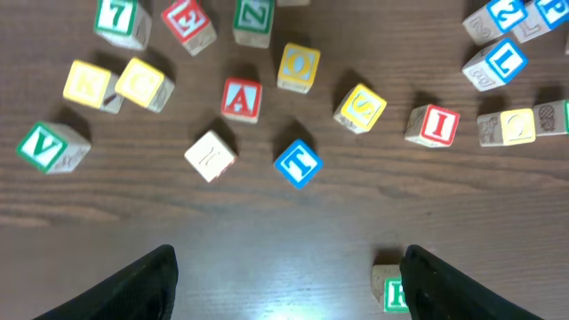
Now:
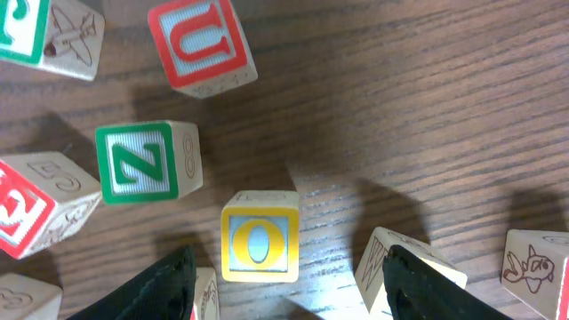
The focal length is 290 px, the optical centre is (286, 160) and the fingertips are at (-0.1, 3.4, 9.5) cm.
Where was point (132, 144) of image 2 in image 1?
[254, 5]
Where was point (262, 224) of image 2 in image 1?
[302, 56]
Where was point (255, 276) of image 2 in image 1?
[293, 79]
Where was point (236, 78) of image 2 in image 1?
out of view
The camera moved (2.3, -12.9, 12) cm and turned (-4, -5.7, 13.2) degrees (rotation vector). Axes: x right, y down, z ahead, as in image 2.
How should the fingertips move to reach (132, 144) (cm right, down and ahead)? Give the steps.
Match in image 1: (254, 5)
Lens distortion: small
Corrected for the turn = (254, 5) rotated by (4, 5.7, -13.2) degrees = (244, -11)
Parallax in y = -11 − 144 = -155 px
Pixels from centre = -11 − 160 = -171 px
Depth = (focal length × move down − pixels from centre × move ahead) / parallax = (290 × (-12.9) − (-171) × 12) / (-155) = (-3741 − (-2052)) / (-155) = -1689 / (-155) = 10.9 cm
Right of the camera = (x − centre x) × depth / focal length = (132 − 286) × 10.9 / 290 = -5.8 cm
Down from the camera = (y − centre y) × depth / focal length = (144 − 160) × 10.9 / 290 = -0.6 cm
Offset = (right, down, depth) − fingertips = (-5.8, -0.6, 10.9) − (-0.1, 3.4, 9.5) = (-5.7, -4.0, 1.4) cm
Between the fingers? no
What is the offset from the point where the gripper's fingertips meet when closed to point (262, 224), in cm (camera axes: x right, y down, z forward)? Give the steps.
Match in image 1: (302, 56)
Lens distortion: small
Corrected for the turn = (302, 56) rotated by (4, 5.7, -13.2) degrees = (304, 28)
Parallax in y = 28 − 224 = -196 px
Pixels from centre = 28 − 160 = -132 px
Depth = (focal length × move down − pixels from centre × move ahead) / parallax = (290 × (-12.9) − (-132) × 12) / (-196) = (-3741 − (-1584)) / (-196) = -2157 / (-196) = 11.0 cm
Right of the camera = (x − centre x) × depth / focal length = (262 − 286) × 11.0 / 290 = -0.9 cm
Down from the camera = (y − centre y) × depth / focal length = (224 − 160) × 11.0 / 290 = 2.4 cm
Offset = (right, down, depth) − fingertips = (-0.9, 2.4, 11.0) − (-0.1, 3.4, 9.5) = (-0.8, -1.0, 1.5) cm
Between the fingers? no
